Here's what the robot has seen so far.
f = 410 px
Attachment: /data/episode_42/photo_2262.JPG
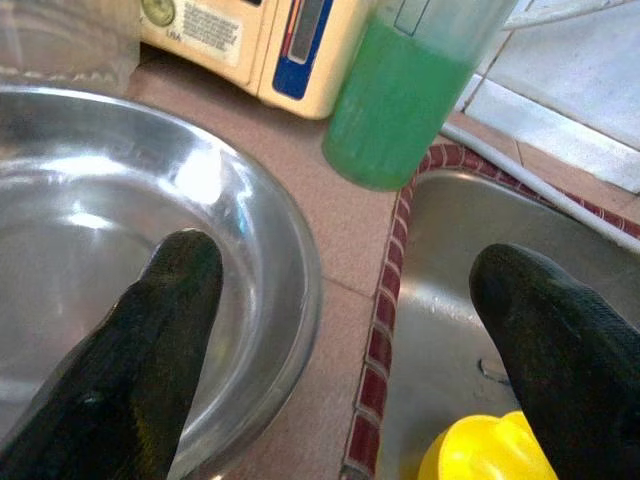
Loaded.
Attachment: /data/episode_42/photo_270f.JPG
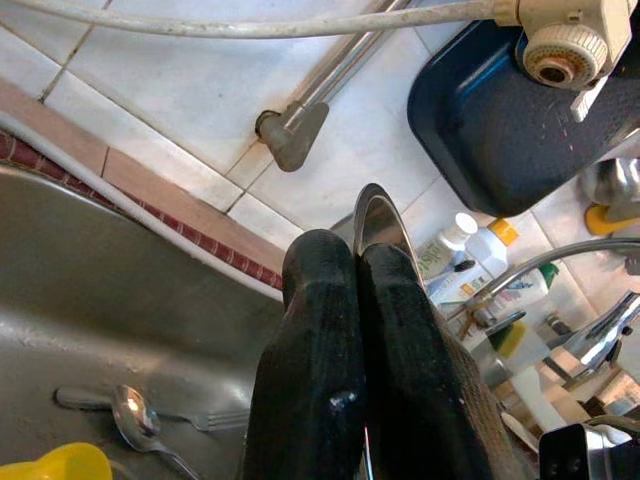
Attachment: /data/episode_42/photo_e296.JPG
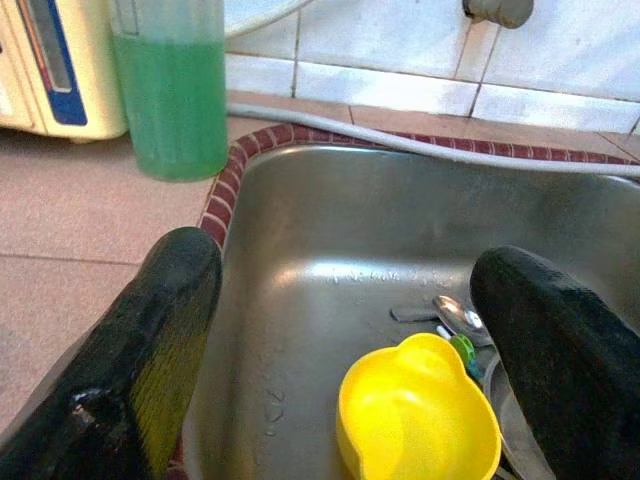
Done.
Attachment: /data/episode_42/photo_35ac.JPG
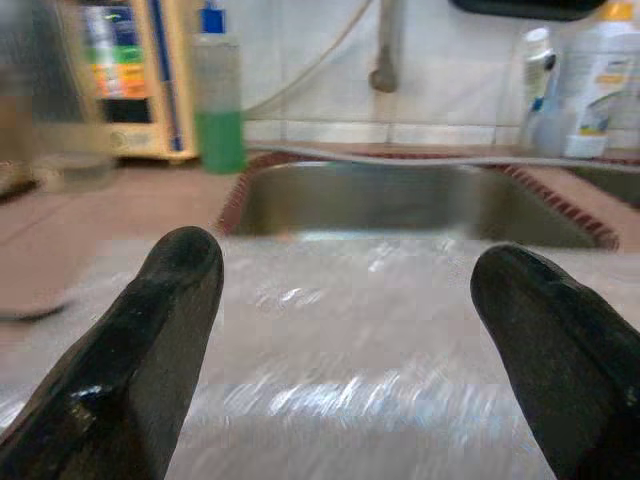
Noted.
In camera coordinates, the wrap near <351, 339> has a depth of 0.238 m.
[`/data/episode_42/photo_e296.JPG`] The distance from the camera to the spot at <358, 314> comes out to 0.388 m.
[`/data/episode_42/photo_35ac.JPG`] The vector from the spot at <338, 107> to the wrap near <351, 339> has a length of 0.536 m.
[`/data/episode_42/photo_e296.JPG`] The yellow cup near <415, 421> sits 0.293 m from the camera.
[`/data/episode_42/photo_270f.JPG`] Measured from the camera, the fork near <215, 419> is 0.429 m away.
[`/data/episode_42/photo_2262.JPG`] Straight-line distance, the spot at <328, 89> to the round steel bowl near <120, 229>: 0.126 m.
